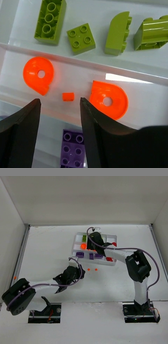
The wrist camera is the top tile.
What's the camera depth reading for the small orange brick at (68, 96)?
Roughly 212 mm.
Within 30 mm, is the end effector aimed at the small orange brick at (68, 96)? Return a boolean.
False
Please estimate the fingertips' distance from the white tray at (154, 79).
Roughly 123 mm.
